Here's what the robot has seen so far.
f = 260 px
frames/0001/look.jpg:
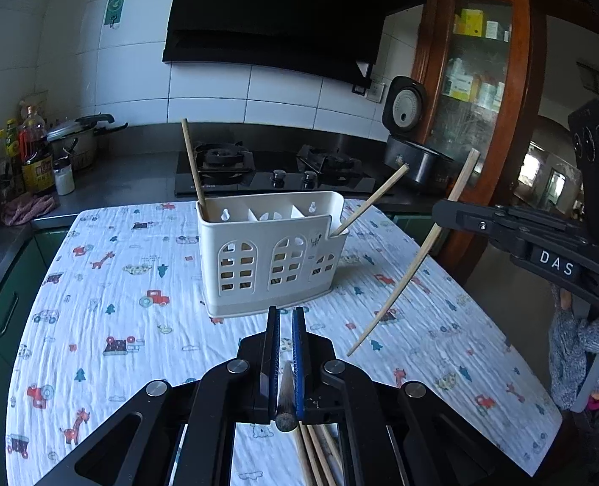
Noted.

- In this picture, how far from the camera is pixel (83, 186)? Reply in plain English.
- The camera is separated from pixel (83, 186) by 58.7 centimeters.
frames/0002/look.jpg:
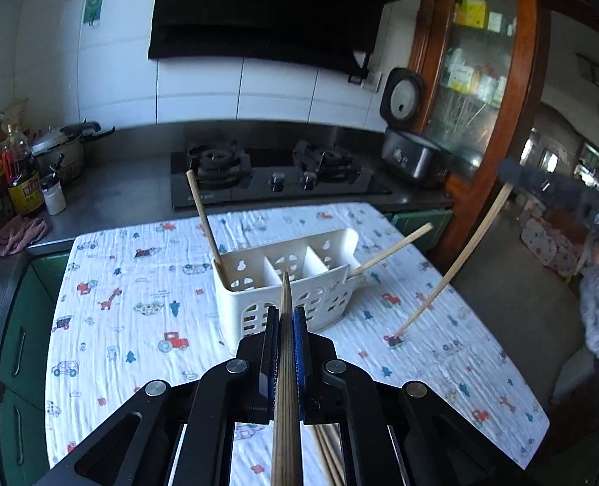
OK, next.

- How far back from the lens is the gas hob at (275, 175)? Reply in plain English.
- The camera sees the gas hob at (275, 175) at a depth of 77.2 centimeters.
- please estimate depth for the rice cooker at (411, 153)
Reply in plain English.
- The depth of the rice cooker at (411, 153) is 96.4 centimeters.
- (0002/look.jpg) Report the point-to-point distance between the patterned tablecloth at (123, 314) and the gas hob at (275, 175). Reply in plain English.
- The vector from the patterned tablecloth at (123, 314) to the gas hob at (275, 175) has a length of 58.1 centimeters.
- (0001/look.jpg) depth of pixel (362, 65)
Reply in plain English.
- Seen from the camera, pixel (362, 65) lies at a depth of 98.4 centimeters.
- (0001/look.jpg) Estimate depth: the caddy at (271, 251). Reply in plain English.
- The distance from the camera to the caddy at (271, 251) is 29.3 centimeters.
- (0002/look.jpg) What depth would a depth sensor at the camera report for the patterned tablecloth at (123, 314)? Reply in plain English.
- The patterned tablecloth at (123, 314) has a depth from the camera of 33.2 centimeters.
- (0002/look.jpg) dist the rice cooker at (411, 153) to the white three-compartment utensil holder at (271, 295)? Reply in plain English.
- Taking depth into account, the rice cooker at (411, 153) and the white three-compartment utensil holder at (271, 295) are 95.5 centimeters apart.
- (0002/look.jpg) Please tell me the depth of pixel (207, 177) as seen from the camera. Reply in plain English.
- As far as I can tell, pixel (207, 177) is 73.6 centimeters from the camera.
